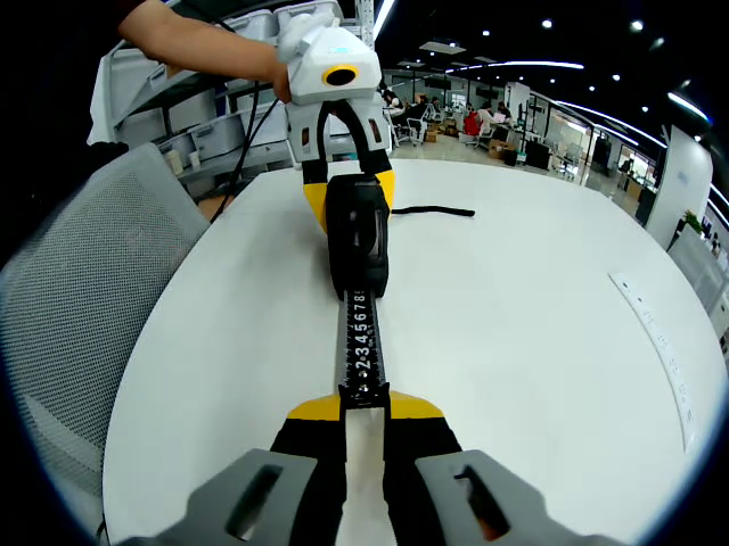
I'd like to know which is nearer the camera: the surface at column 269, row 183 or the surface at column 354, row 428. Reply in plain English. The surface at column 354, row 428.
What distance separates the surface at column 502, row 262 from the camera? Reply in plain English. 22.4 cm from the camera.
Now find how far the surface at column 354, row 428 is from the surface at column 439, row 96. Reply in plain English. I get 621.1 cm.
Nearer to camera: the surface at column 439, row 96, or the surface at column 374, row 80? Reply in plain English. The surface at column 374, row 80 is in front.
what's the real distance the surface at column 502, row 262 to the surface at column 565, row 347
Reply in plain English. Approximately 11.2 cm.
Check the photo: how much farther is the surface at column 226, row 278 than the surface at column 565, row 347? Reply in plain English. 7.3 cm behind.
